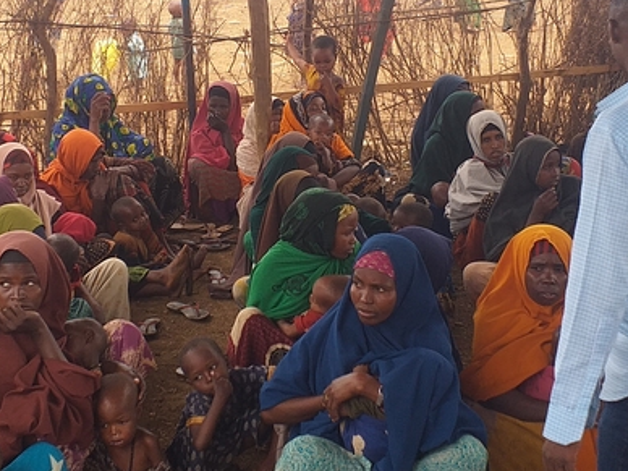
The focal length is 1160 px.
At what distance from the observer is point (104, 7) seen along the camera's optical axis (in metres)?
7.59

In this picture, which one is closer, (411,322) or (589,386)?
(589,386)

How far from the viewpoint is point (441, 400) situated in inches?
149

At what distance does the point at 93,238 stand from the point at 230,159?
53.9 inches

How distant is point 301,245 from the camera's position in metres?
4.88

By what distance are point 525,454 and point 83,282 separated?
2.33 meters

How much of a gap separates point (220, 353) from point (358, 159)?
3.36 m

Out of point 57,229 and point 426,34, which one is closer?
point 57,229

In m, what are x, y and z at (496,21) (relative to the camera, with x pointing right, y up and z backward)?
(1.32, 1.56, -8.43)

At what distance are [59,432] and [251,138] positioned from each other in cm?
362

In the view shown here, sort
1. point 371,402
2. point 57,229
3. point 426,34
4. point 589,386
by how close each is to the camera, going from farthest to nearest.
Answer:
point 426,34
point 57,229
point 371,402
point 589,386

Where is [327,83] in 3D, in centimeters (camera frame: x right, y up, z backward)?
(9, 100, -754)

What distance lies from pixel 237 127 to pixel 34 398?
13.1 ft

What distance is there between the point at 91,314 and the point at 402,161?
382 cm

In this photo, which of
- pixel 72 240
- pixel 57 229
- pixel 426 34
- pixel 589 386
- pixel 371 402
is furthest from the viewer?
pixel 426 34

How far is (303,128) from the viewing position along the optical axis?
7.27m

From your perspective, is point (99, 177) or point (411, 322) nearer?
point (411, 322)

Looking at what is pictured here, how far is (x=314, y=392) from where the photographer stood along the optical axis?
13.0 feet

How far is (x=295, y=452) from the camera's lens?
3.72m

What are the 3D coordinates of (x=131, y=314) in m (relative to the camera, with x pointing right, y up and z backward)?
(-0.95, -0.41, -6.00)

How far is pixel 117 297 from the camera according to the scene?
212 inches

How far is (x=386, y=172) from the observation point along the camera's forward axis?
7207 mm

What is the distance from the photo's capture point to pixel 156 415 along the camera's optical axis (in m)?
4.91
